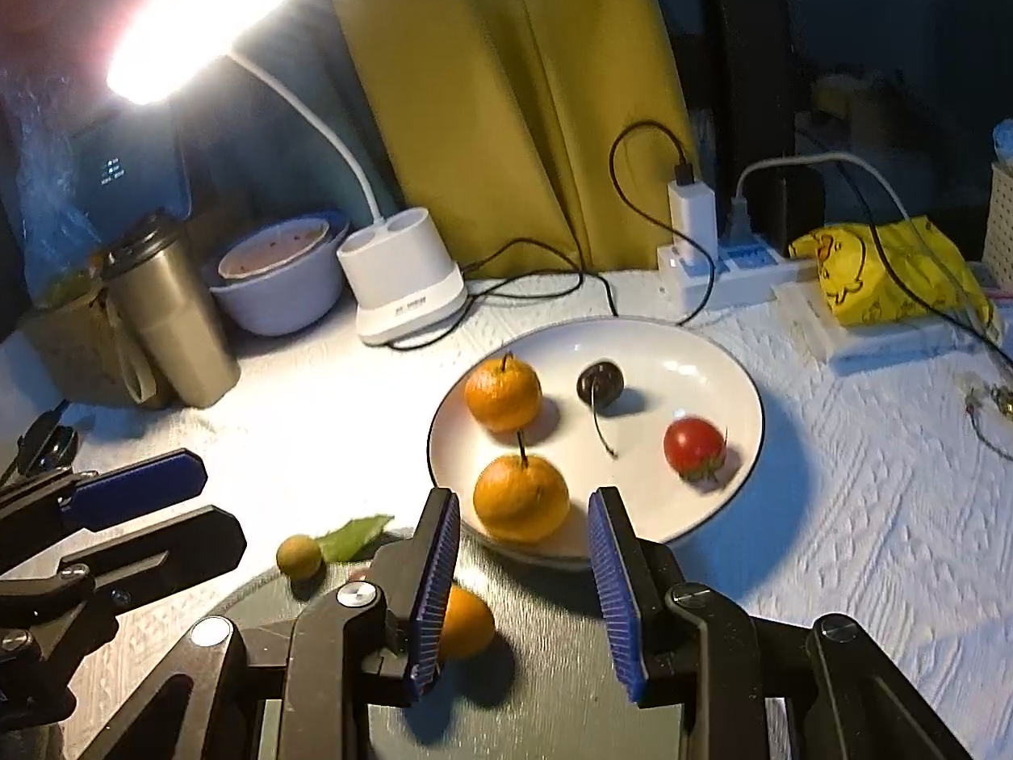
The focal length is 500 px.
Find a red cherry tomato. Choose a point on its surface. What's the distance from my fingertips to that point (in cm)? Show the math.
Where the fingertips would meet: at (528, 508), depth ~ 12.9 cm
Red cherry tomato: at (692, 442), depth ~ 22.5 cm
Ahead = object depth - fingertip depth = 22.5 - 12.9 = 9.6 cm
Right of the fingertips ~ 7.9 cm
Down from the fingertips ~ -0.3 cm
Straight-line distance = sqrt(ahead**2 + right**2 + down**2) = sqrt(9.6**2 + 7.9**2 + (-0.3)**2) = 12.4 cm
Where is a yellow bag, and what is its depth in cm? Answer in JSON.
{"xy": [859, 288], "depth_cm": 26.1}
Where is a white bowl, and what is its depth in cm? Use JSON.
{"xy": [294, 292], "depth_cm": 40.4}
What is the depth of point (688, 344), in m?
0.290
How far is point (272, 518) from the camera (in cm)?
27.1
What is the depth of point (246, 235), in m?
0.477
